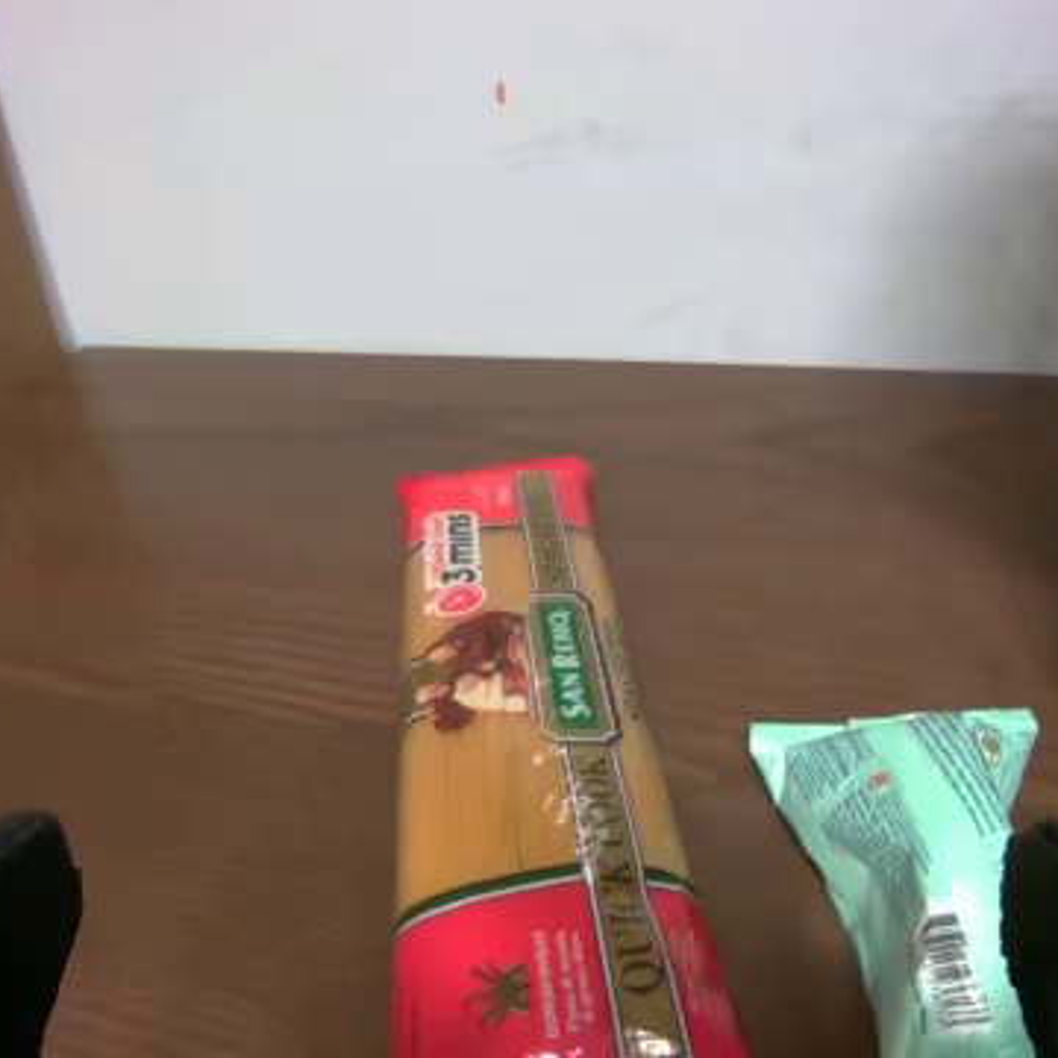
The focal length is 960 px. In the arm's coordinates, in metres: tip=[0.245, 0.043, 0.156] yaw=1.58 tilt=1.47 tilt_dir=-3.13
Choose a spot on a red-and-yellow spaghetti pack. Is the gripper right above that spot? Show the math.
Red-and-yellow spaghetti pack: at (536, 780)
Where the gripper would land: below the image
Offset right in the image ≈ -0.009 m
Offset up in the image ≈ 0.139 m
Image right, in the arm's axes = (cos(yaw), sin(yaw)) = (cos(1.58), sin(1.58)) = (-0.009, 1.000)
Image up, in the arm's axes = (-sin(yaw), cos(yaw)) = (-1.000, -0.009)
Move = offset right · image right + offset up · image up = -0.009 · (-0.009, 1.000) + 0.139 · (-1.000, -0.009) = (-0.139, -0.010) m
Target = tip + move = (0.245, 0.043) + (-0.139, -0.010) = (0.106, 0.033) m
Distance to move = √((-0.139)² + (-0.010)²) = 0.139 m
Lined up (within 0.02 m)? 0.139 ≥ 0.02, so no
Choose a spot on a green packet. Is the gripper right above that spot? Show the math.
Green packet: at (915, 853)
Where the gripper would land: below the image
Offset right in the image ≈ 0.087 m
Offset up in the image ≈ 0.096 m
Image right, in the arm's axes = (cos(yaw), sin(yaw)) = (cos(1.58), sin(1.58)) = (-0.009, 1.000)
Image up, in the arm's axes = (-sin(yaw), cos(yaw)) = (-1.000, -0.009)
Move = offset right · image right + offset up · image up = 0.087 · (-0.009, 1.000) + 0.096 · (-1.000, -0.009) = (-0.097, 0.086) m
Target = tip + move = (0.245, 0.043) + (-0.097, 0.086) = (0.148, 0.129) m
Distance to move = √((-0.097)² + 0.086²) = 0.130 m
Lined up (within 0.02 m)? 0.130 ≥ 0.02, so no
